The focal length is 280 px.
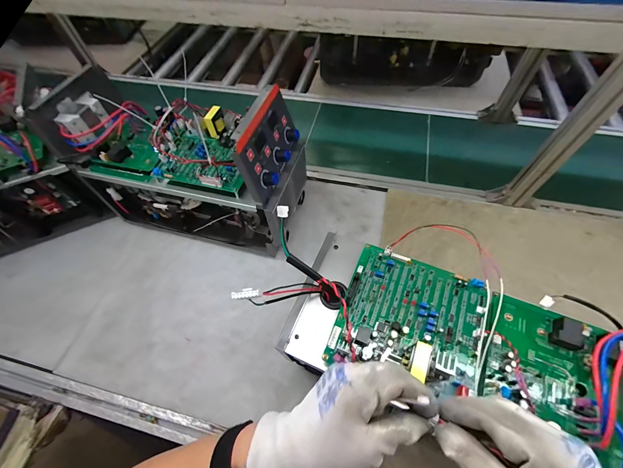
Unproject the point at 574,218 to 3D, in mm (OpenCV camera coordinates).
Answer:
(641, -37, 678)

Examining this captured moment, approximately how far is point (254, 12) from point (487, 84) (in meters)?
0.847

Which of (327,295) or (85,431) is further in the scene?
(85,431)

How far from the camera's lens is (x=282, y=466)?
20.8cm

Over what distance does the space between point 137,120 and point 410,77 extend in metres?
0.924

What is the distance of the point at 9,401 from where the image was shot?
0.479 metres

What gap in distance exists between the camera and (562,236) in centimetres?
65.4

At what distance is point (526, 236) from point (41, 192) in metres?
1.066

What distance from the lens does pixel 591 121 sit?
49.1cm

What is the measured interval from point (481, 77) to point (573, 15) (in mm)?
610

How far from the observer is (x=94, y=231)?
70.2 centimetres

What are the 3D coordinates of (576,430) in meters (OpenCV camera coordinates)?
(0.288, 0.213, 0.303)

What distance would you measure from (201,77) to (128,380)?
118.8cm

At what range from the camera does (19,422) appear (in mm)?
460

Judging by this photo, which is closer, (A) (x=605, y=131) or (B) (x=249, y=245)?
(B) (x=249, y=245)

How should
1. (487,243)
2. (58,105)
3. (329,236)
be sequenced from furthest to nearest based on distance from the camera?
(487,243) → (58,105) → (329,236)

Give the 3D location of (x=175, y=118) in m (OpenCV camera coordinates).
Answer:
(-0.288, -0.245, 0.589)

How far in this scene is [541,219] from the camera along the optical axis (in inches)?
26.81

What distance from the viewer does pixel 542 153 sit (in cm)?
58.3

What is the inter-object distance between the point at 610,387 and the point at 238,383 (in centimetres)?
51.8

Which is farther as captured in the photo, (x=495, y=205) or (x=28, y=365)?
(x=495, y=205)

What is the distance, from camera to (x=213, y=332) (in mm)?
565

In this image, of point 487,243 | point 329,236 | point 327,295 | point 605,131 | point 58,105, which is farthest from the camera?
point 605,131
